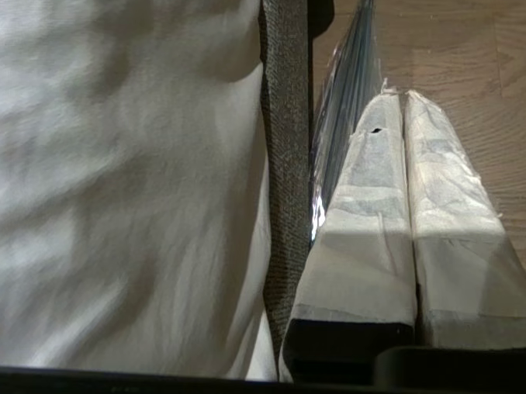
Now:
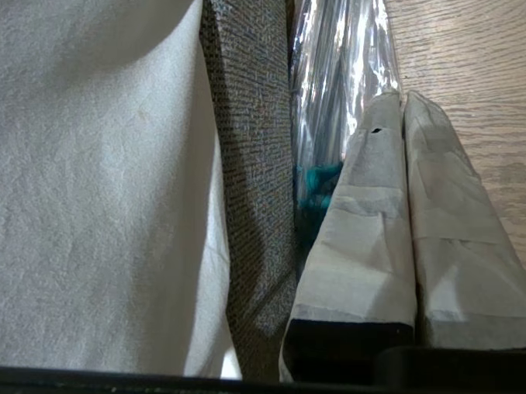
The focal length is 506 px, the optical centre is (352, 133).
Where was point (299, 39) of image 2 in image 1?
[317, 140]
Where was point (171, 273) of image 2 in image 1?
[241, 215]
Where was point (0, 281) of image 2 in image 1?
[178, 143]
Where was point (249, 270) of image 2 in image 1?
[278, 279]
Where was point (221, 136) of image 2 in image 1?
[267, 161]
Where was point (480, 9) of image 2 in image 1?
[464, 118]
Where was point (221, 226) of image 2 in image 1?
[266, 215]
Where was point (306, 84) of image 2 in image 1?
[321, 173]
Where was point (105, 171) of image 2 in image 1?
[216, 127]
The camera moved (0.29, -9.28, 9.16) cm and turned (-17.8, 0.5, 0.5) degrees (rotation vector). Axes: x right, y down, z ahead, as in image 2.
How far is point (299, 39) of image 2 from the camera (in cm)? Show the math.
In image 1: (317, 140)
Lens distortion: small
Corrected for the turn = (317, 140) rotated by (17.8, -0.5, -0.5) degrees = (310, -21)
Shift in y = -21 − 39 = -60 px
Pixels from centre = -21 − 133 = -154 px
Depth = (focal length × move down − pixels from centre × move ahead) / shift = (506 × (-9.28) − (-154) × 9.16) / (-60) = (-4695.68 − (-1410.64)) / (-60) = -3285.04 / (-60) = 54.8 cm
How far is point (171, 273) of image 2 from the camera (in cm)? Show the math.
In image 1: (241, 215)
Lens distortion: small
Corrected for the turn = (241, 215) rotated by (17.8, -0.5, -0.5) degrees = (237, 58)
Shift in y = 58 − 273 = -215 px
Pixels from centre = 58 − 133 = -75 px
Depth = (focal length × move down − pixels from centre × move ahead) / shift = (506 × (-9.28) − (-75) × 9.16) / (-215) = (-4695.68 − (-687)) / (-215) = -4008.68 / (-215) = 18.6 cm
